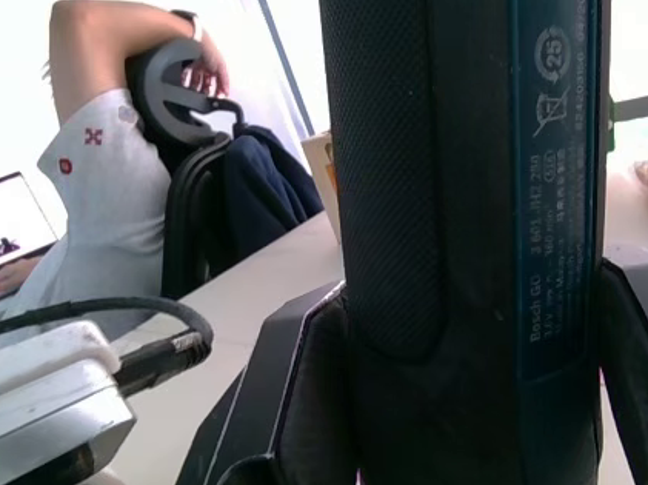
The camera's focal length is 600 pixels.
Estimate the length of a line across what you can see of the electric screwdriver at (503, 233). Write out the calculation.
True size ≈ 3.3 cm
Endpoints: (342, 233), (601, 233)
Apparent size = 601 - 342 = 259 px
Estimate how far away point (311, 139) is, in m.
0.691
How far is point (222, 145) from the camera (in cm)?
94.2
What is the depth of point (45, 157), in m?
0.837
